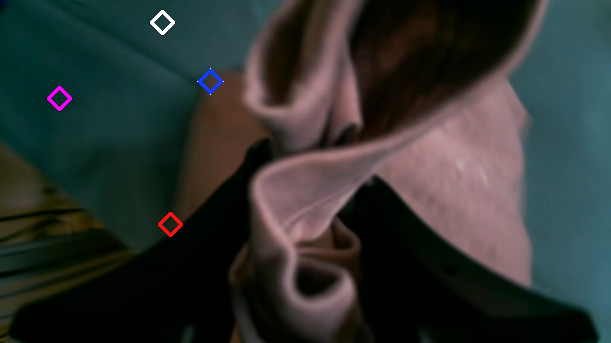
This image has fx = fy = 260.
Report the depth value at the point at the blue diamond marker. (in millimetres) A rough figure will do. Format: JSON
{"answer_mm": 217}

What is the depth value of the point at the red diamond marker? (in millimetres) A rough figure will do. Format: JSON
{"answer_mm": 228}

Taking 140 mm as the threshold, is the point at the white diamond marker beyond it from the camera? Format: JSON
{"answer": true}

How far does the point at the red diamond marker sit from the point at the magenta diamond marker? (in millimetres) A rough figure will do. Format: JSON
{"answer_mm": 180}

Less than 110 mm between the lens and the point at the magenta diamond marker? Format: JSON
{"answer": false}

